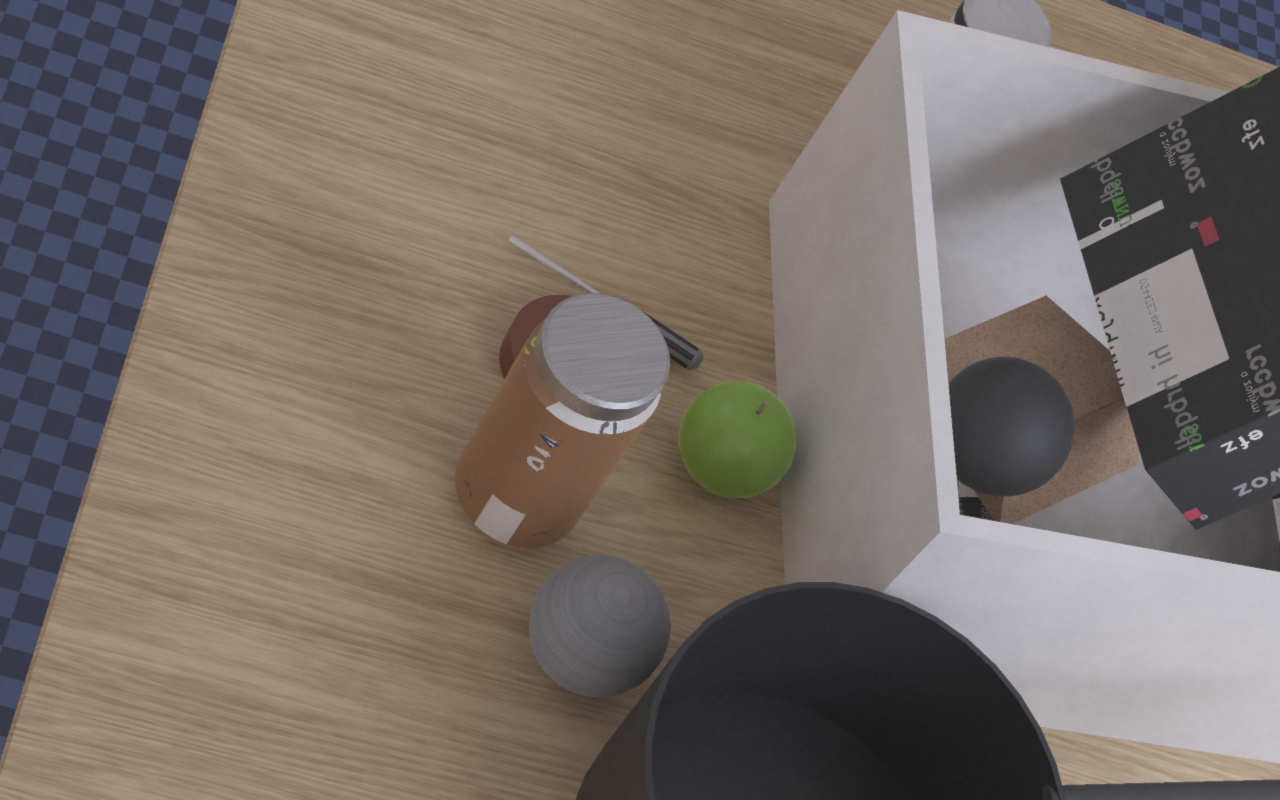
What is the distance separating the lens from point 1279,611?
1.101 meters

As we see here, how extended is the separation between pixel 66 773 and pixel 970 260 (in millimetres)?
600

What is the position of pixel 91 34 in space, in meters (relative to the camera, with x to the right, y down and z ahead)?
(-0.497, -0.331, 2.144)

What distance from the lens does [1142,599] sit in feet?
3.577

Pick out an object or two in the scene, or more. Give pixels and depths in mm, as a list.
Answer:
- ball (599,626): 1078 mm

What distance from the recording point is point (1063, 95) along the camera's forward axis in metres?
1.235

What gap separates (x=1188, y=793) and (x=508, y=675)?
317 millimetres

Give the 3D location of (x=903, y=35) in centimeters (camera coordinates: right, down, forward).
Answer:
(13.2, -18.3, 118.6)

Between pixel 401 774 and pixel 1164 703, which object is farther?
pixel 1164 703

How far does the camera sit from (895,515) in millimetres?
1084

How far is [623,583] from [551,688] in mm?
72

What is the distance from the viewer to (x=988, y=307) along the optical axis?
4.400 ft

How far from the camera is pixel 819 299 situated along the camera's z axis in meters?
1.226

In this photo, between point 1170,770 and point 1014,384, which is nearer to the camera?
point 1014,384

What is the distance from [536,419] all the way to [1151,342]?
300 mm

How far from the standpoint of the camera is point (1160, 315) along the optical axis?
3.727 feet

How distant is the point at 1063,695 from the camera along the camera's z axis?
117.8 centimetres

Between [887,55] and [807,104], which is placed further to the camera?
[807,104]
